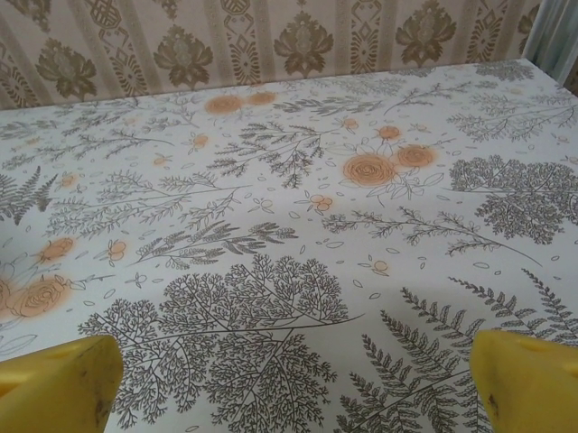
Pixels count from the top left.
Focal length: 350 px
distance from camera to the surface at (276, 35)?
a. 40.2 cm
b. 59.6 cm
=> a.
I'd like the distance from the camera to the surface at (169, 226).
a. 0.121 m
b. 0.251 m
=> b.
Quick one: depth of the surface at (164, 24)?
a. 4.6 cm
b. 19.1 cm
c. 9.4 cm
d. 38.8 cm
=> d.
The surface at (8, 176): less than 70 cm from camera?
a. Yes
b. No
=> a.
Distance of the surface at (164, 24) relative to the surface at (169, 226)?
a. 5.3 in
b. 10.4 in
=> b.
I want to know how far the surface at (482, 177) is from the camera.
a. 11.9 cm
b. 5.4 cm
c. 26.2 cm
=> c.
